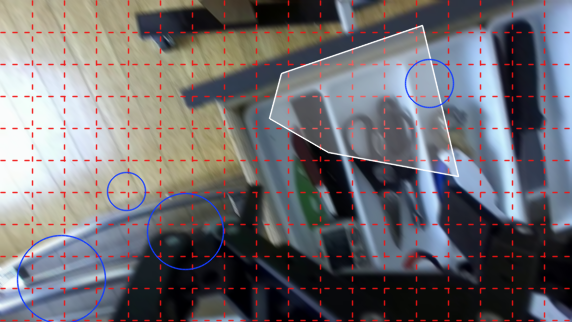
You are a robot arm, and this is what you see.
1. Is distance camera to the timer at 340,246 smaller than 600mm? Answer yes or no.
yes
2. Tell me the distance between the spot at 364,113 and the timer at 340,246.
182mm
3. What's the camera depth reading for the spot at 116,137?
1233mm
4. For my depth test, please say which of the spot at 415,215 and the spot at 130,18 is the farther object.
the spot at 130,18
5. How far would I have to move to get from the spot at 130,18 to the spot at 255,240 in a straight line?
1262mm
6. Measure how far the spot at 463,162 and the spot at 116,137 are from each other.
1203mm
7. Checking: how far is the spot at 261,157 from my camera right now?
390mm
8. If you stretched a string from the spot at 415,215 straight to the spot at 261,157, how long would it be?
227mm
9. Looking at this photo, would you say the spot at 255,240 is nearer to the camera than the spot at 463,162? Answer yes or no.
yes
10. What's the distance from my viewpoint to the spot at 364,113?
412mm
